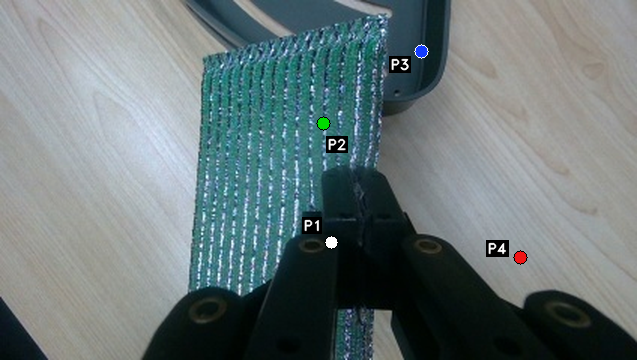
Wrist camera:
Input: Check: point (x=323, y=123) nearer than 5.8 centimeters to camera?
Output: No.
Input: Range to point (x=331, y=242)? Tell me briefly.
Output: From the lens, point (x=331, y=242) is about 7.5 centimeters away.
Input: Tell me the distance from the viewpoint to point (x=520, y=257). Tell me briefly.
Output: Point (x=520, y=257) sits 22.2 centimeters from the camera.
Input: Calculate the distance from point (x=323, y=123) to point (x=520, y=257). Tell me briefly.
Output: The actual distance between point (x=323, y=123) and point (x=520, y=257) is close to 18.6 centimeters.
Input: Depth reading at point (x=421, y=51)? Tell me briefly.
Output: The camera is separated from point (x=421, y=51) by 21.7 centimeters.
